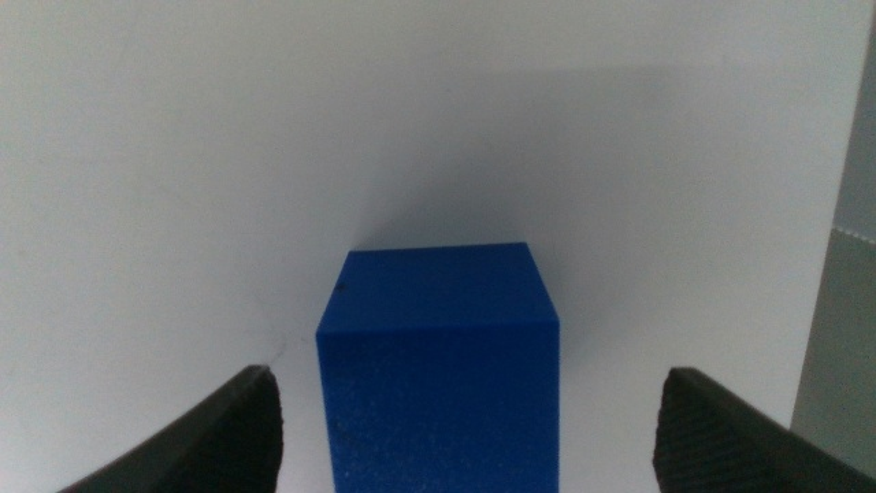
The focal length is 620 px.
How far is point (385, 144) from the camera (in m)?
0.17
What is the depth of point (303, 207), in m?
0.17
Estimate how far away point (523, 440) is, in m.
0.14
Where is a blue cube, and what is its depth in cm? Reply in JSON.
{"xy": [441, 363], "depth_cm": 13.7}
